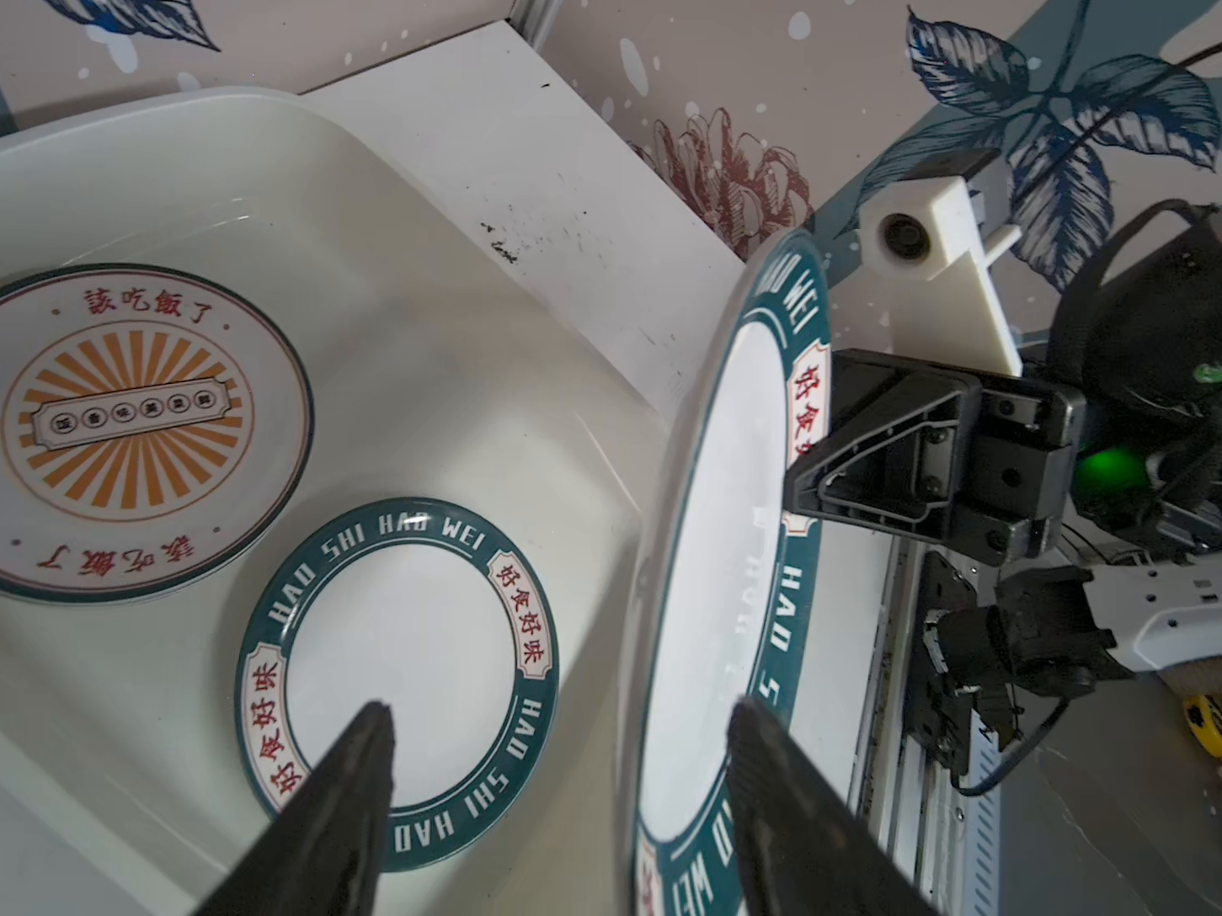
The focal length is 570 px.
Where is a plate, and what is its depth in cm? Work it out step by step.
Position in the image: (88, 402)
Endpoints: (98, 264), (98, 600)
Size in pixels = 600 - 264 = 336 px
Physical size ~ 17.7 cm
Distance from the camera = focal length * physical size / size in pixels = 570 * 17.7 / 336 = 30.0 cm
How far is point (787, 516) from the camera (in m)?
0.221
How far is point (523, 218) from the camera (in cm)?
56.2
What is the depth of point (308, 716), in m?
0.306
